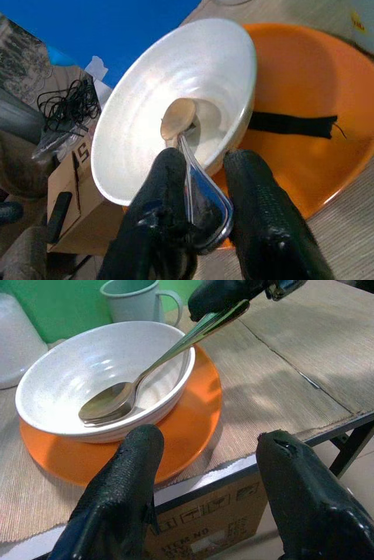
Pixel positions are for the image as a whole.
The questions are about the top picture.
[request] Let me know the depth of the black strip seen at [293, 124].
[reply] 6.9 in
[request] Is the spot at [296, 40] further away from the camera than the spot at [266, 12]? Return a boolean.
[reply] false
[request] Find the distance between the spot at [220, 44] and the camera.
[reply] 7.3 in
[request] nearer the camera? the spot at [170, 157] or the spot at [116, 139]
[reply] the spot at [170, 157]
[request] Determine whether the spot at [235, 171] is positioned at a distance of less than 7.4 in from the camera. Return a boolean.
[reply] true
